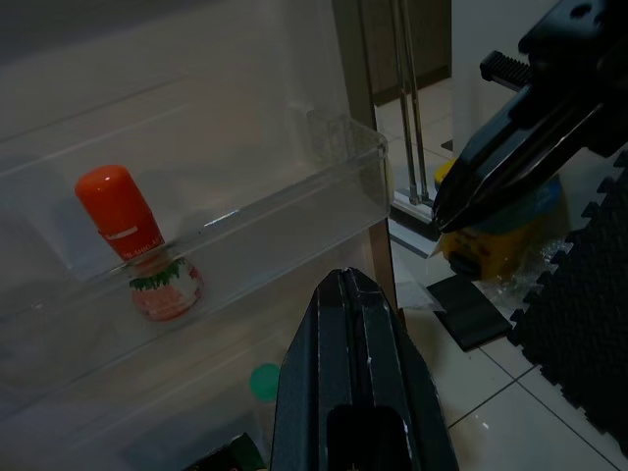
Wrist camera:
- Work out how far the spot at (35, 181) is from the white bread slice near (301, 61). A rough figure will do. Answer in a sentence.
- The camera can't see the white bread slice from here.
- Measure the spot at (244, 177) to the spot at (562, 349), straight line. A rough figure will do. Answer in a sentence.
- As the crow flies, the spot at (244, 177) to the spot at (562, 349) is 77 cm.
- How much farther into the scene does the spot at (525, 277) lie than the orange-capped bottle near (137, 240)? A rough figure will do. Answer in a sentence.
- Along the optical axis, the spot at (525, 277) is offset behind the orange-capped bottle near (137, 240) by 71 cm.
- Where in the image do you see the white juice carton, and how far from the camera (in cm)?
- I don't see the white juice carton anywhere in the frame.
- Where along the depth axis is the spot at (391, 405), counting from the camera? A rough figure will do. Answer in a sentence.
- Seen from the camera, the spot at (391, 405) lies at a depth of 7 cm.
